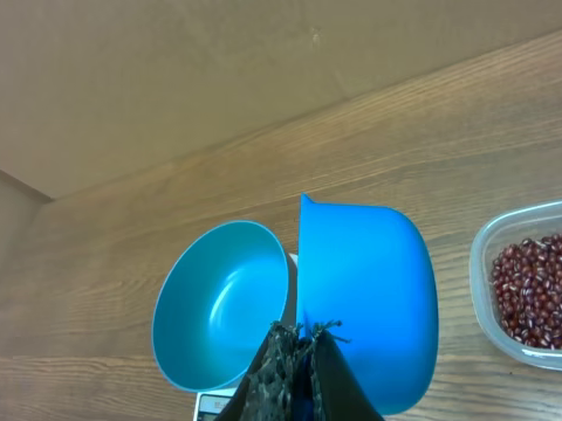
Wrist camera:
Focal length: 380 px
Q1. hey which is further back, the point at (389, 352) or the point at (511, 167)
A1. In this photo, of the point at (389, 352) and the point at (511, 167), the more distant one is the point at (511, 167).

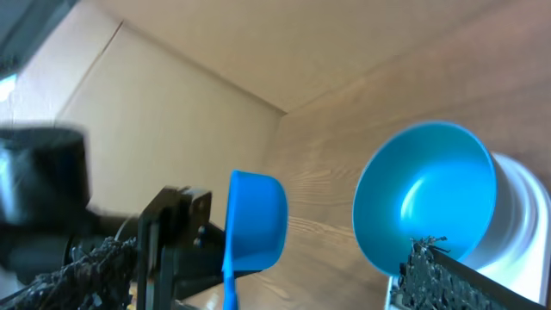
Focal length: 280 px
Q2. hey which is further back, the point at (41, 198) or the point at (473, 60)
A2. In this photo, of the point at (41, 198) and the point at (473, 60), the more distant one is the point at (473, 60).

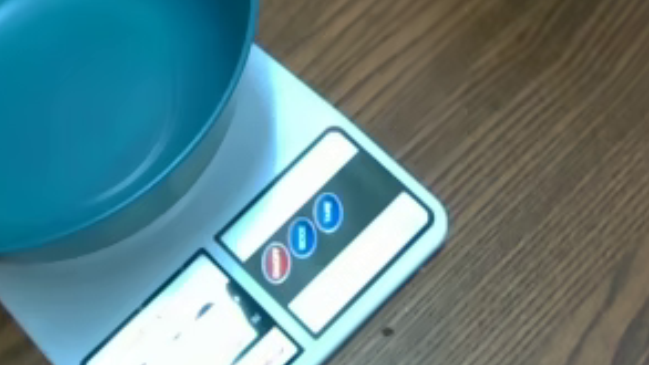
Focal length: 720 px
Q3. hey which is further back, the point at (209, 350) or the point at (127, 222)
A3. In this photo, of the point at (209, 350) and the point at (127, 222), the more distant one is the point at (209, 350).

